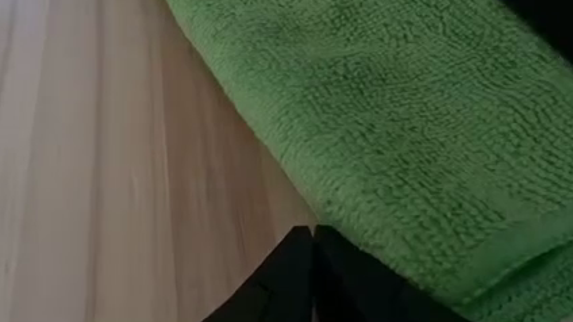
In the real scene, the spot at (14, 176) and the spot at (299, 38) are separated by 8 centimetres, point to point.
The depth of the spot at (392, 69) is 11 centimetres.
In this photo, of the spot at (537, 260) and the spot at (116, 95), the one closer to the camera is the spot at (537, 260).
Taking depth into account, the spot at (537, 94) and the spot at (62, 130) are 12 centimetres apart.
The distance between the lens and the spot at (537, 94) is 10 centimetres.
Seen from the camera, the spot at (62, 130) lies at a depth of 12 centimetres.
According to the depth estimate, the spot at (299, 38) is 11 centimetres from the camera.
